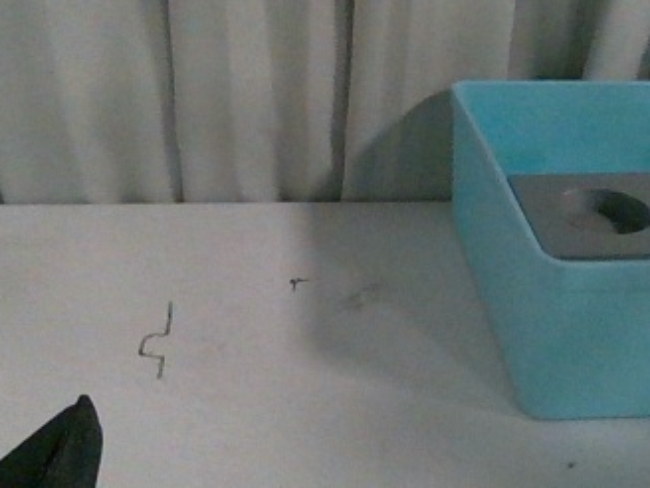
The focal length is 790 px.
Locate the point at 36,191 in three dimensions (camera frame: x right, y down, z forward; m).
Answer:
(-0.219, -0.040, 0.604)

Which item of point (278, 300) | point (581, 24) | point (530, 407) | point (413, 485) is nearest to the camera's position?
point (413, 485)

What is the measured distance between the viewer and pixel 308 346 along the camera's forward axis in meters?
0.472

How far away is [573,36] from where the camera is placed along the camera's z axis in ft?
1.838

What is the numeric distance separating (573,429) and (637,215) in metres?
0.126

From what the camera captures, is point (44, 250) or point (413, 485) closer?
point (413, 485)

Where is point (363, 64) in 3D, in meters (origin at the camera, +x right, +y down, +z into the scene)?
(0.026, -0.122, 0.540)

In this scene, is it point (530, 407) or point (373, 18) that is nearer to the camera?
point (530, 407)

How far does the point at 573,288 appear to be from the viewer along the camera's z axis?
36.2 centimetres

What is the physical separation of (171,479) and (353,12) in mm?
320

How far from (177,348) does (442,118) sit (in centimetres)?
25.2

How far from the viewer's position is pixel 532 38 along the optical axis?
555 mm

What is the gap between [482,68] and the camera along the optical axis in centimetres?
55.0

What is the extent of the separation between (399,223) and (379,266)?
0.205 feet

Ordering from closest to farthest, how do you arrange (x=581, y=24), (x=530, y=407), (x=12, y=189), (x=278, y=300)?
1. (x=530, y=407)
2. (x=278, y=300)
3. (x=581, y=24)
4. (x=12, y=189)

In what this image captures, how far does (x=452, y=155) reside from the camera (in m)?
0.593

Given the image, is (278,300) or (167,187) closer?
(278,300)

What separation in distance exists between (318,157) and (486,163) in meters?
0.171

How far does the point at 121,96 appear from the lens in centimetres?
56.4

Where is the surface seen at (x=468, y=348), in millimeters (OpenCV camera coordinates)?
(86, 62, 470)

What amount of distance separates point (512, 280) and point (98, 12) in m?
0.323

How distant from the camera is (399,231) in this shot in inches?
22.97

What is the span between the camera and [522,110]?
0.558 metres
